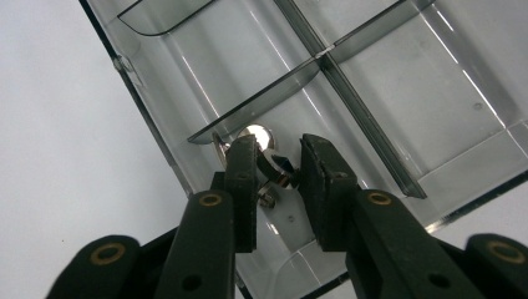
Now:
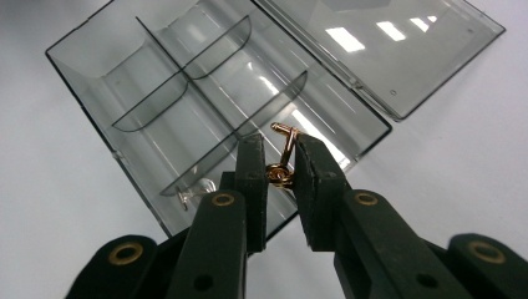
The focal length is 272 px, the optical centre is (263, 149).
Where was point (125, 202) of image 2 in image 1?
[134, 142]
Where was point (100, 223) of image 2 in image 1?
[98, 167]
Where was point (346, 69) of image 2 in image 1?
out of view
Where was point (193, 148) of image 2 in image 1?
[243, 77]
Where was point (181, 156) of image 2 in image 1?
[223, 86]
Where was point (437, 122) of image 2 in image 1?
out of view
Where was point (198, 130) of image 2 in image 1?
[253, 46]
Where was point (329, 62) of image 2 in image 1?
out of view
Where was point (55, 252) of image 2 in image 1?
[38, 196]
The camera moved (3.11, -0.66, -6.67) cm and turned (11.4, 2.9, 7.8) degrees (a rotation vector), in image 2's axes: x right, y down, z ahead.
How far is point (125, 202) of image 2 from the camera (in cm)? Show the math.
In image 1: (134, 142)
Lens distortion: small
Without the rotation = (134, 142) rotated by (-11.4, -2.9, -7.8) degrees = (118, 217)
Shift in y = 217 - 202 = 15 px
Pixels from centre = 217 - 149 = 68 px
Depth = (focal length × move down - pixels from centre × move ahead) / shift = (272 × (-0.66) - 68 × (-6.67)) / 15 = (-179.52 - (-453.56)) / 15 = 274.04 / 15 = 18.3 cm
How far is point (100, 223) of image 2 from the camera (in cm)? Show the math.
In image 1: (98, 167)
Lens distortion: small
Without the rotation = (98, 167) rotated by (-11.4, -2.9, -7.8) degrees = (79, 250)
Shift in y = 250 - 223 = 27 px
Pixels from centre = 250 - 149 = 101 px
Depth = (focal length × move down - pixels from centre × move ahead) / shift = (272 × (-0.66) - 101 × (-6.67)) / 27 = (-179.52 - (-673.67)) / 27 = 494.15 / 27 = 18.3 cm
